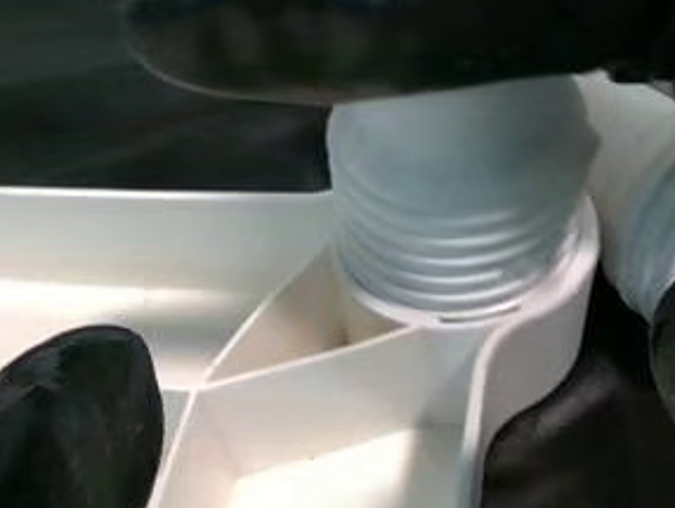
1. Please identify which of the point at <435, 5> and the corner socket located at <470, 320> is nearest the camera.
point at <435, 5>
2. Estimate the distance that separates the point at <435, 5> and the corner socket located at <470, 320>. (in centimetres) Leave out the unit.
7.6
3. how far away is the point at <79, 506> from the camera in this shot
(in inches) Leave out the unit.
3.1
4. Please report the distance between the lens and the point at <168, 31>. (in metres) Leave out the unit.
0.117
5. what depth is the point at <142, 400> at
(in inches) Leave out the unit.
3.8
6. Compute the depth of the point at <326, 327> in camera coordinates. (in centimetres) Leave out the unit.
19.6
